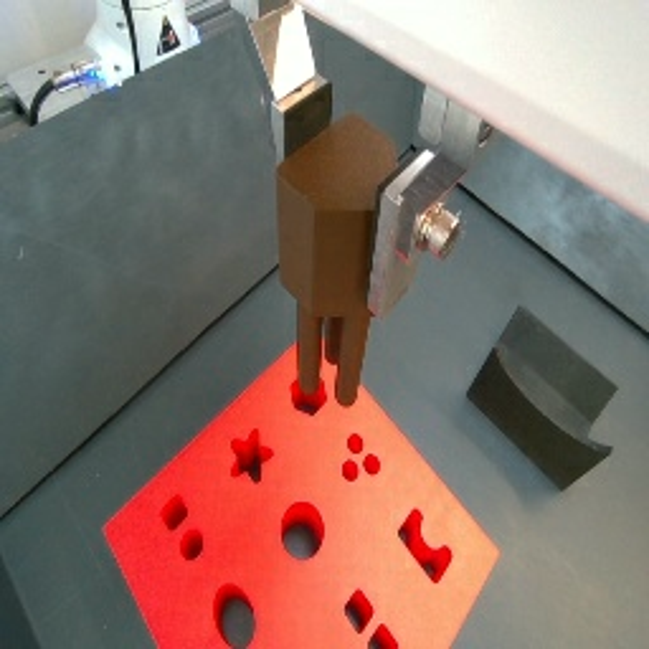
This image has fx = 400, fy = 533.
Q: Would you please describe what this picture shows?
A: A robot gripper holds a brown block with prongs above a red board with shaped holes, while a dark block with a curved cutout rests on a grey surface nearby.
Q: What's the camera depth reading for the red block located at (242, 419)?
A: 36.0 cm.
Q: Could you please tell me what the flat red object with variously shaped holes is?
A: It is a board with cutouts for inserting shaped pieces.
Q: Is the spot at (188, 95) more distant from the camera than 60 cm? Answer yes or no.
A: No.
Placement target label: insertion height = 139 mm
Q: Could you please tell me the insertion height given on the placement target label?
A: The insertion height given is 139 mm.
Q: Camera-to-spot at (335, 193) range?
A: 13.2 cm.
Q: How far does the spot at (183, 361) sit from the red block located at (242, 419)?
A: 11.7 cm.
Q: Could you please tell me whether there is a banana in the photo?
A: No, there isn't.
